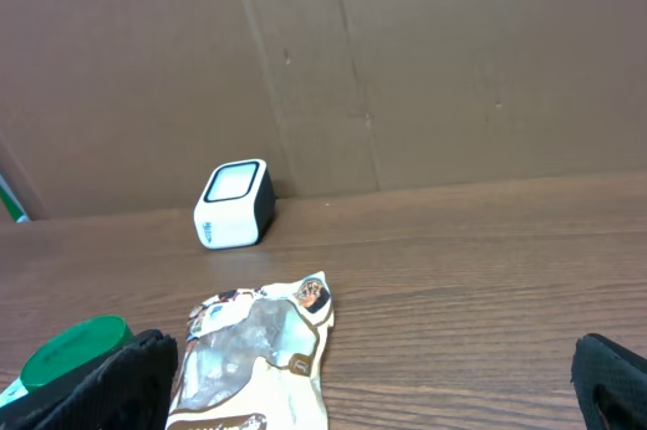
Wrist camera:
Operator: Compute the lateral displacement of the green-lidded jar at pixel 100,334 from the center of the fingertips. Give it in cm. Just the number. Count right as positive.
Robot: -21
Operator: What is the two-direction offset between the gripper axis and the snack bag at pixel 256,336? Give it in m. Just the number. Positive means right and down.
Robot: [-0.11, 0.18]
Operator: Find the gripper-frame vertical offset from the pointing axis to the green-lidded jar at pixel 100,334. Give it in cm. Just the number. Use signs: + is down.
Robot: 14
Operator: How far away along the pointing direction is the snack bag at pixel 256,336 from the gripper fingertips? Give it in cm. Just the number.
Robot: 20
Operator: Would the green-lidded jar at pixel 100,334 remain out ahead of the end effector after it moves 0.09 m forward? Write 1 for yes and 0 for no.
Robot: 1
